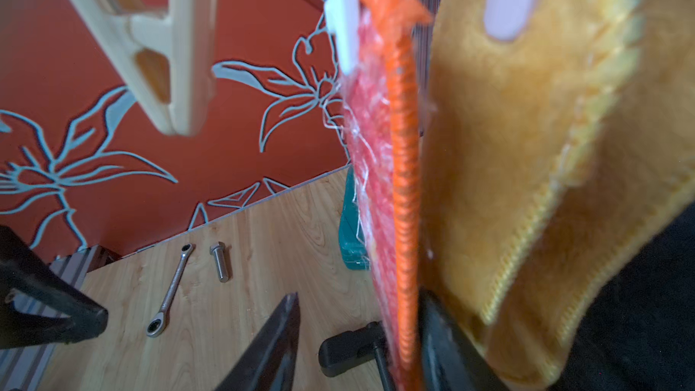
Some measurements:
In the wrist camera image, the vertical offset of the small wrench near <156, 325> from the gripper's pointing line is 261 mm down.
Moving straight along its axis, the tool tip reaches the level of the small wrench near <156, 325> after 154 mm.
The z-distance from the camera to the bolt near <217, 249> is 420 mm.
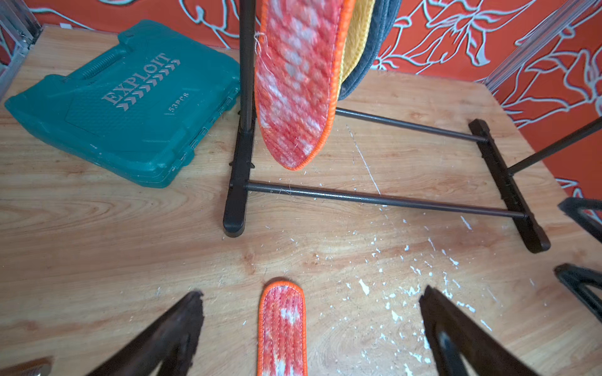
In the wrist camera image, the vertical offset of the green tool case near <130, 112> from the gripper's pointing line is 40 mm up.
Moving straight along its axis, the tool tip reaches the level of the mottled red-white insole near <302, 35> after 68 mm.
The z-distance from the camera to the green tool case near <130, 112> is 272 mm.
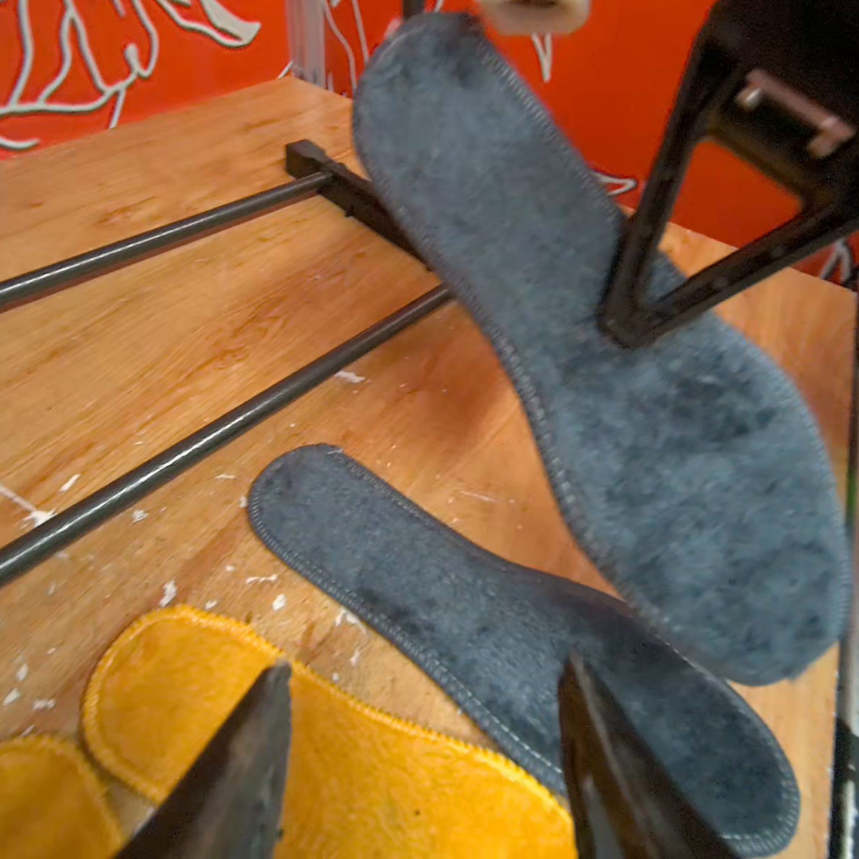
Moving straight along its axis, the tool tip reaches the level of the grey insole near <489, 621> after 93 mm.
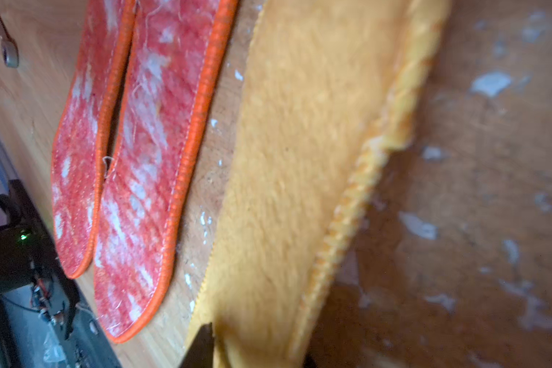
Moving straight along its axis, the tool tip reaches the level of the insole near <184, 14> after 57 mm.
